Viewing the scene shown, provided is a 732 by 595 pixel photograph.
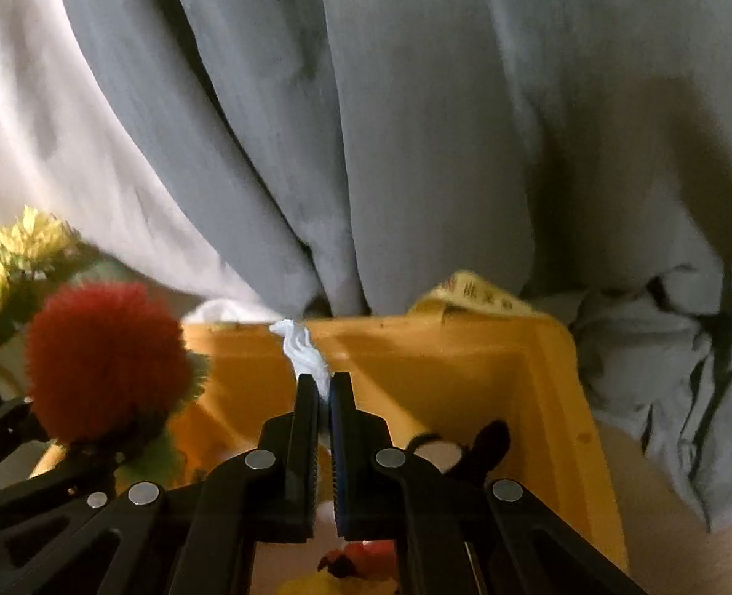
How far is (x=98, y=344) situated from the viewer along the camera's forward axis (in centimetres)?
11.2

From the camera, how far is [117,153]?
1.028 feet

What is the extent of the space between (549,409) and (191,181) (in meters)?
0.283

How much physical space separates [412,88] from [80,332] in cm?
19.4

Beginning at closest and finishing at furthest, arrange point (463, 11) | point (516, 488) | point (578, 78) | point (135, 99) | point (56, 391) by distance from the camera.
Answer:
point (516, 488) < point (56, 391) < point (463, 11) < point (578, 78) < point (135, 99)

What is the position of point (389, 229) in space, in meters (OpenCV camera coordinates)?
(0.016, -0.045, 0.249)

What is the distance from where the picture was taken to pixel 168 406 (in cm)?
13.0

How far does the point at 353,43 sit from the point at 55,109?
321 mm

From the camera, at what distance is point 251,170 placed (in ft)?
0.839

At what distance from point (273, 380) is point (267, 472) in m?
0.181

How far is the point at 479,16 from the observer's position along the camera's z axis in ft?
0.508

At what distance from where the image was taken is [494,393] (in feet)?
0.762

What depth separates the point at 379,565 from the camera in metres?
0.152

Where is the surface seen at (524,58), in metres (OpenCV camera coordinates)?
(0.115, -0.162, 0.208)

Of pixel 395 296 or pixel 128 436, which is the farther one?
pixel 395 296

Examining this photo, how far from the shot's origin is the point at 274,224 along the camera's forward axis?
281 mm

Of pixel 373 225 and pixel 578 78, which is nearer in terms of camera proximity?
pixel 578 78
